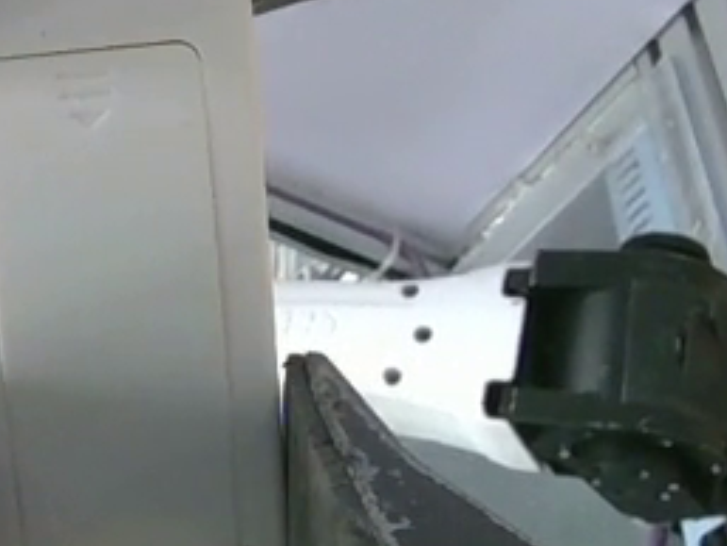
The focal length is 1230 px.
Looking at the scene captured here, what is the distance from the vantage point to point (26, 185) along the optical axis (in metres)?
0.121

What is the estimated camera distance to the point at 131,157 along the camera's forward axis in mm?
121

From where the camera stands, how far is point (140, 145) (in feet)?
0.397

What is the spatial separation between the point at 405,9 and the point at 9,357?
621 mm

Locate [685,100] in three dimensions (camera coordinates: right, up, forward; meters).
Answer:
(0.171, 0.095, 0.695)

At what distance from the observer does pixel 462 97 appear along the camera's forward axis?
77.1 cm

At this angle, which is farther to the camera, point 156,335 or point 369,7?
point 369,7

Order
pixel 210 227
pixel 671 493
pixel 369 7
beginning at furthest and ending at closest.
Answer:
1. pixel 369 7
2. pixel 671 493
3. pixel 210 227

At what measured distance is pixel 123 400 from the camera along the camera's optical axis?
12.9 centimetres

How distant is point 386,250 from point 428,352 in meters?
0.401

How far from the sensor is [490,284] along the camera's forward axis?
46.5 centimetres

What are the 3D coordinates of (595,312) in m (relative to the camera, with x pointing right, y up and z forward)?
(0.078, -0.013, 0.443)

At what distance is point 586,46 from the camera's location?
2.446 ft

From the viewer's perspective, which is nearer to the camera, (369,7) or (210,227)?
(210,227)

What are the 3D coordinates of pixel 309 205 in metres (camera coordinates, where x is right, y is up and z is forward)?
(-0.040, 0.047, 0.843)

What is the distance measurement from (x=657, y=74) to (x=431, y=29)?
13.0 centimetres

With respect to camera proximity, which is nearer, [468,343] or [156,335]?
[156,335]

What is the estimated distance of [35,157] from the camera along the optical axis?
4.72 inches

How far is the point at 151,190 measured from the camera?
123mm

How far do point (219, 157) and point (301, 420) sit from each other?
0.090 feet

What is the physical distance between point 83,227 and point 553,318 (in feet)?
1.117

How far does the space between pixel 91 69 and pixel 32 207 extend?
0.051ft

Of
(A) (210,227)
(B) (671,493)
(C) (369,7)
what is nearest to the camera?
(A) (210,227)
